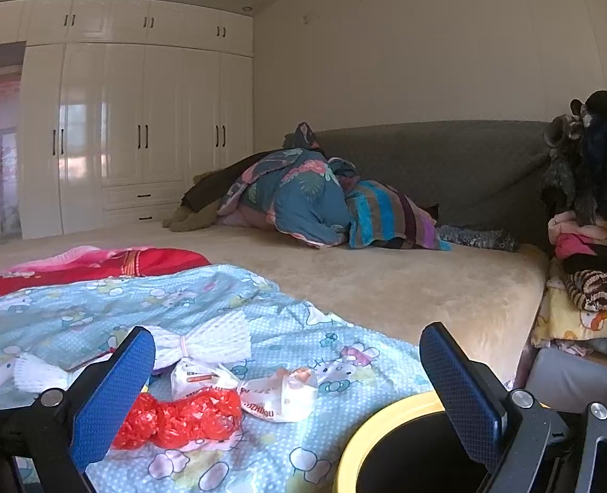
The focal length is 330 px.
How far from the camera would you say the yellow-rimmed bin at x=346, y=476 is, in cm?
22.3cm

Give me the depth of the point at x=232, y=339. I need it in cm.
36.0cm

Determine the distance from the yellow-rimmed bin at x=346, y=476 to the point at x=188, y=80. I need it in cm.
328.9cm

In this picture, how far from the camera is the point at x=471, y=9, in cm?
137.3cm

how far away is the point at x=351, y=408 from the camera in this shot
I need it in cm.
33.2cm

